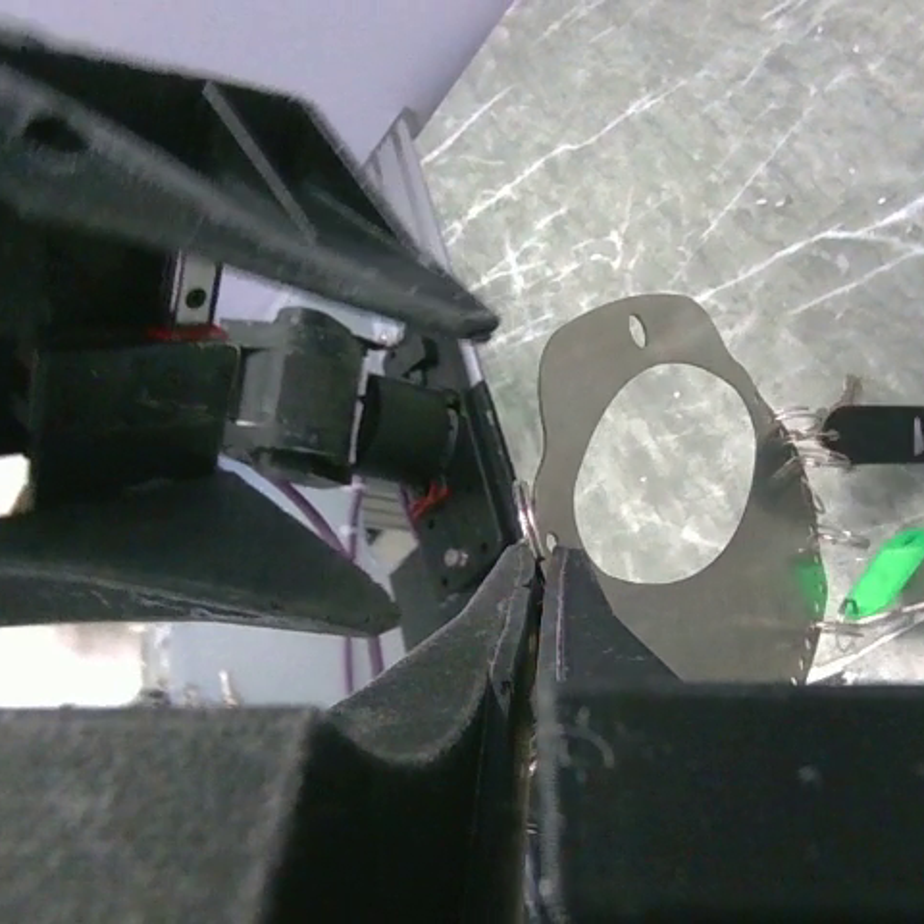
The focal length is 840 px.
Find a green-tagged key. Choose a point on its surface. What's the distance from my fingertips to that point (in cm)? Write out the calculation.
Where the fingertips would meet: at (550, 563), depth ≈ 14.9 cm
Green-tagged key: at (905, 549), depth ≈ 31.1 cm
Ahead = object depth − fingertip depth = 31.1 − 14.9 = 16.2 cm
Right of the fingertips ≈ 12.6 cm
Down from the fingertips ≈ 1.5 cm
Total distance = √(ahead² + right² + down²) = √(16.2² + 12.6² + 1.5²) = 20.6 cm
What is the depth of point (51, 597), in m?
0.178
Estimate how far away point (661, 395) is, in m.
0.416
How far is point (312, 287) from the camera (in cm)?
15.3
